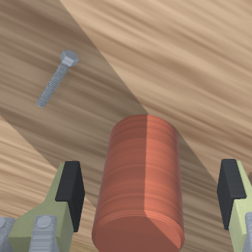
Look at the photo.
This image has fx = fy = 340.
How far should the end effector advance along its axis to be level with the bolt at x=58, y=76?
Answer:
About 2.1 centimetres
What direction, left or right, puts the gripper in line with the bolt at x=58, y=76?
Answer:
Left
